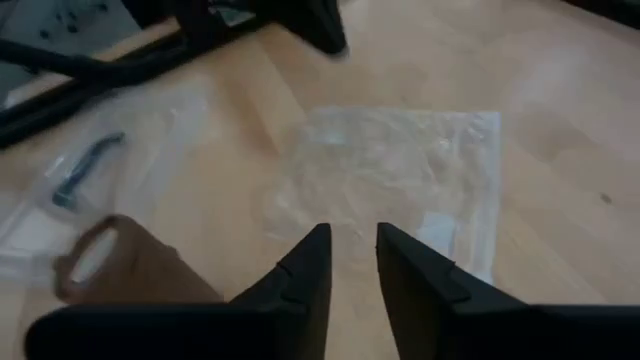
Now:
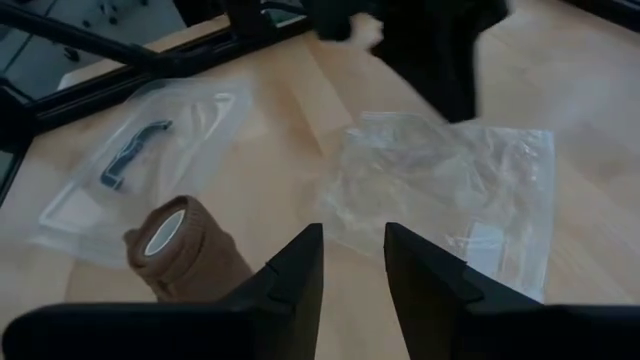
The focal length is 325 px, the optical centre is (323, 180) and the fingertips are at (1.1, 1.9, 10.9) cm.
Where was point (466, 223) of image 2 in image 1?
[417, 213]
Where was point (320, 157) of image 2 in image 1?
[276, 157]
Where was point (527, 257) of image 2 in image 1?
[477, 240]
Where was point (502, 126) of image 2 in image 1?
[451, 111]
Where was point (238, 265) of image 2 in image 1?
[191, 278]
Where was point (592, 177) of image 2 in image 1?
[536, 155]
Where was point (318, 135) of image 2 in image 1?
[274, 135]
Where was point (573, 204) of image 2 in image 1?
[519, 184]
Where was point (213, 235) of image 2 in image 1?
[148, 255]
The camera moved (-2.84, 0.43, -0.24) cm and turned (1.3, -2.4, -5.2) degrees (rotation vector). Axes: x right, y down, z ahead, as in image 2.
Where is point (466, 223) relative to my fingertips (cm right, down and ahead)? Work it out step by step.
In image 1: (417, 213)
Lens distortion: small
With the camera's turn undone = (417, 213) rotated by (-1.3, 2.4, 5.2) degrees = (428, 230)
Disparity in x = 428 - 466 = -38 px
Pixels from centre = 428 - 323 = 105 px
Depth = (focal length * move right - pixels from centre * move ahead) / disparity = (325 * (-2.84) - 105 * (-0.24)) / (-38) = (-923 - (-25.2)) / (-38) = -897.8 / (-38) = 23.6 cm
Right of the camera = (x - centre x) * depth / focal length = (466 - 323) * 23.6 / 325 = 10.4 cm
Down from the camera = (y - centre y) * depth / focal length = (223 - 180) * 23.6 / 325 = 3.1 cm
Offset = (right, down, depth) - fingertips = (10.4, 3.1, 23.6) - (1.1, 1.9, 10.9) = (9.3, 1.2, 12.7) cm
Between the fingers? no
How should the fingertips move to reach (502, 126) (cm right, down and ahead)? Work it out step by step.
In image 1: (451, 111)
Lens distortion: small
With the camera's turn undone = (451, 111) rotated by (-1.3, 2.4, 5.2) degrees = (472, 130)
Disparity in x = 472 - 502 = -30 px
Pixels from centre = 472 - 323 = 149 px
Depth = (focal length * move right - pixels from centre * move ahead) / disparity = (325 * (-2.84) - 149 * (-0.24)) / (-30) = (-923 - (-35.76)) / (-30) = -887.24 / (-30) = 29.6 cm
Right of the camera: about 16.5 cm
Down from the camera: about -5.0 cm
Offset = (right, down, depth) - fingertips = (16.5, -5.0, 29.6) - (1.1, 1.9, 10.9) = (15.4, -6.9, 18.7) cm
Between the fingers? no
